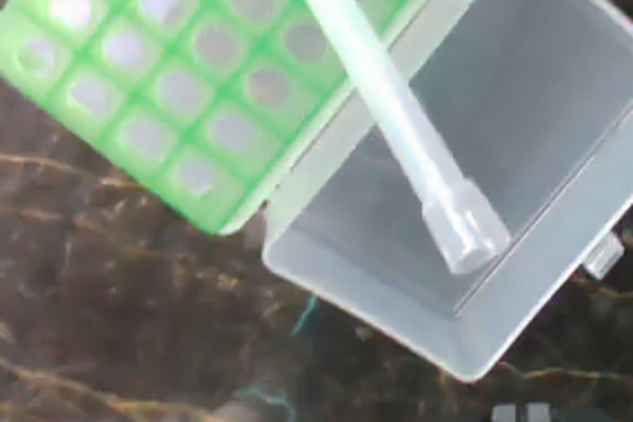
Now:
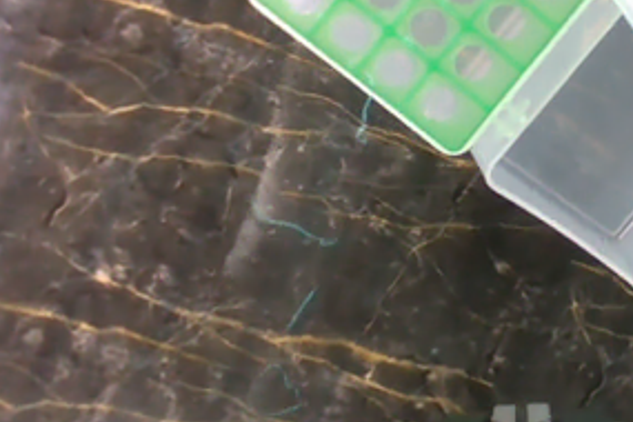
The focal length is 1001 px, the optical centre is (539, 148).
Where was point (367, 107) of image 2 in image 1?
hidden
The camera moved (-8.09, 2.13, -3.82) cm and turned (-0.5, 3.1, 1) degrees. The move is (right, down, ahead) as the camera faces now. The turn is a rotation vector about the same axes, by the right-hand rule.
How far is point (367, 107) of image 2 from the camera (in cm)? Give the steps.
Same point in image 1: hidden, so can't triangulate
Depth by eye: about 45.0 cm
